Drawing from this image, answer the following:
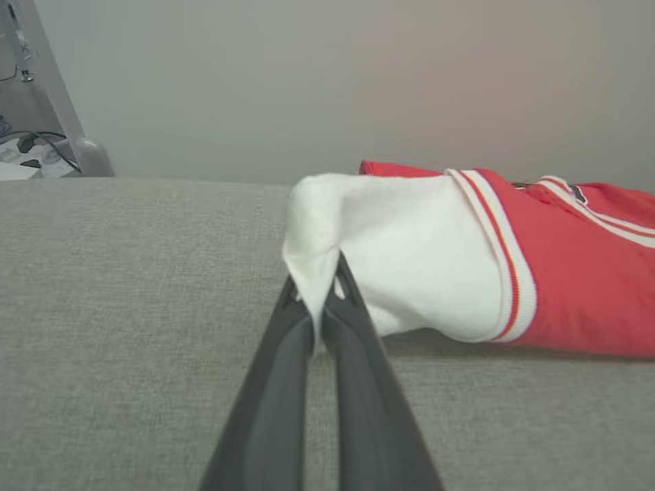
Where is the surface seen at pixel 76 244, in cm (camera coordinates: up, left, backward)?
(0.1, 14.9, -18.7)

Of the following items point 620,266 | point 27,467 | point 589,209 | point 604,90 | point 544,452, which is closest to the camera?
point 27,467

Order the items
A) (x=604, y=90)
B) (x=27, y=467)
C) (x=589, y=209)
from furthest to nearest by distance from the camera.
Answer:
(x=604, y=90)
(x=589, y=209)
(x=27, y=467)

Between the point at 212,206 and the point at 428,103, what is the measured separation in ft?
1.09

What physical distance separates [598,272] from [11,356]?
280 mm

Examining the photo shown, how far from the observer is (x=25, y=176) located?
495mm

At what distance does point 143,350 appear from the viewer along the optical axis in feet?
0.48

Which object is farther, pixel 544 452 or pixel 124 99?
pixel 124 99

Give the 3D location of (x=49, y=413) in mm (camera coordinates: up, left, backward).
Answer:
(-67, 110, -123)

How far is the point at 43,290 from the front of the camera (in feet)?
0.53

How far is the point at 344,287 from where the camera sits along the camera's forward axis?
86mm

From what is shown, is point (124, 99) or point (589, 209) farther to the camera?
point (124, 99)

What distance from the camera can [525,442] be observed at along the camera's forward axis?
5.70 inches

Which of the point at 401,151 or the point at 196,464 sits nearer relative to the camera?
the point at 196,464

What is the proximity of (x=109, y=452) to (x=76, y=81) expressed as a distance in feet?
1.52

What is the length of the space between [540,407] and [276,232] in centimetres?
16.6

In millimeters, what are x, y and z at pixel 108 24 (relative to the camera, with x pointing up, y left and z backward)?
(252, 248, -346)

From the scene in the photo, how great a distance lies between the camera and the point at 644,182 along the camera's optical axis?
0.54 meters

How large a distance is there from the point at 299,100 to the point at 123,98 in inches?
9.11

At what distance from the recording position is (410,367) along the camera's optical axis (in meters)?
0.16

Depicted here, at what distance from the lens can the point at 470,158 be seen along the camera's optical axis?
0.50m

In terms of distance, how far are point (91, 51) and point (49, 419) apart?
0.43 meters

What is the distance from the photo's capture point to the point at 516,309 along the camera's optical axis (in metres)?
0.14
